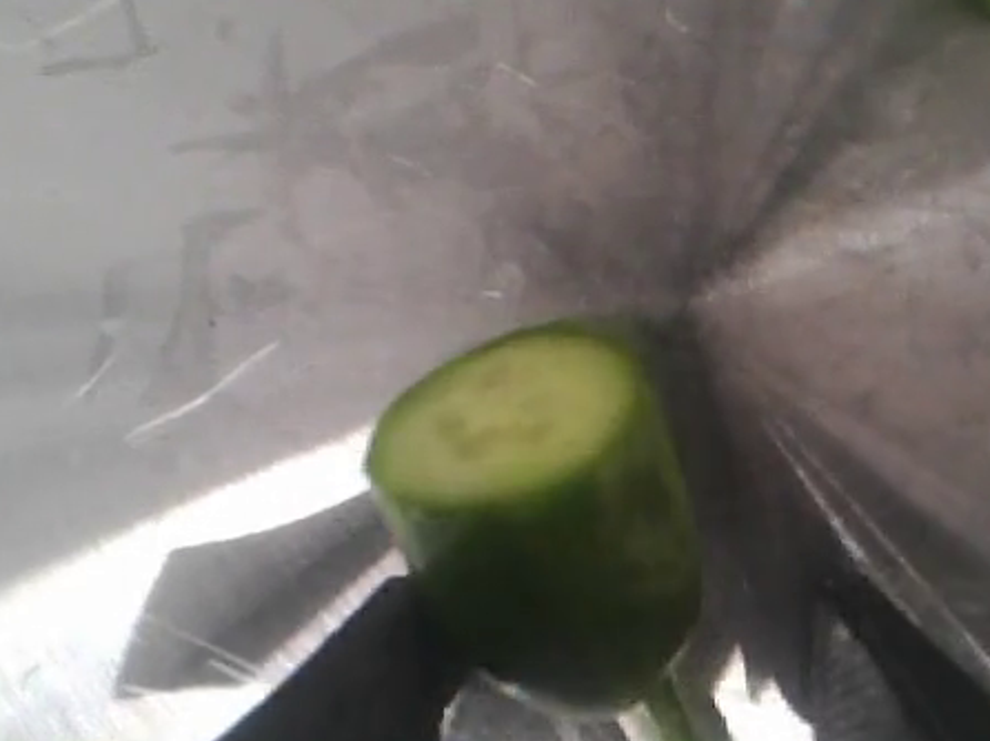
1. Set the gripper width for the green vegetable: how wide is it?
Somewhere near 26 millimetres.
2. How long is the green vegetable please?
Somewhere around 37 millimetres.
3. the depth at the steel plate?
Around 121 millimetres.
